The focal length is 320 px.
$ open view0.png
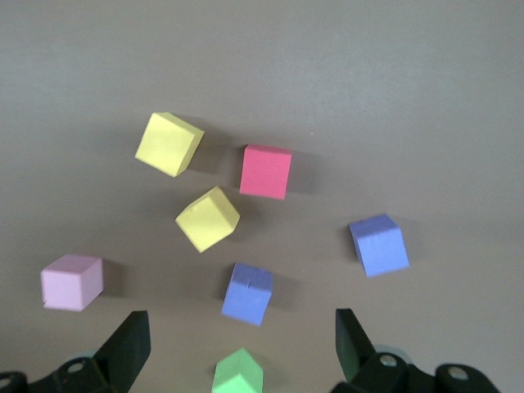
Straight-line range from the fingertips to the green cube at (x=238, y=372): 411 mm.
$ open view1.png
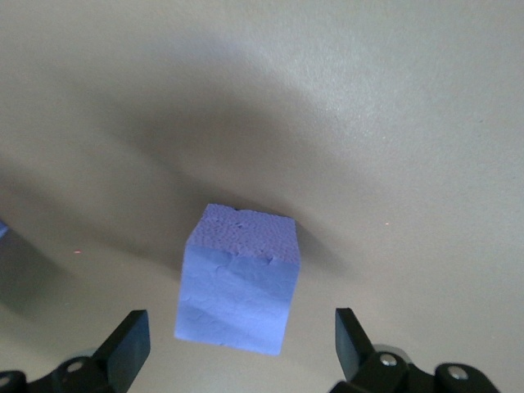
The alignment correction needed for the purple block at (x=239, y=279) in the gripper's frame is 1 mm left and 20 mm up.
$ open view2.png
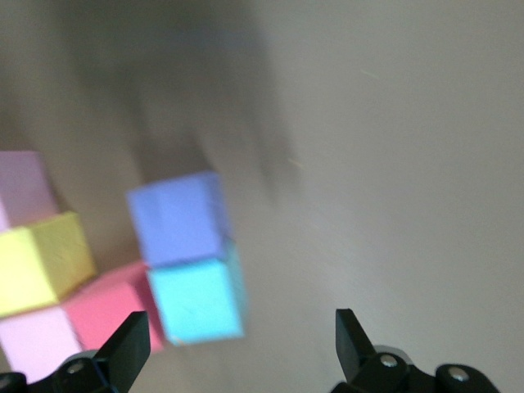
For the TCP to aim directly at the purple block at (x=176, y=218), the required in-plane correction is 49 mm left and 39 mm up.
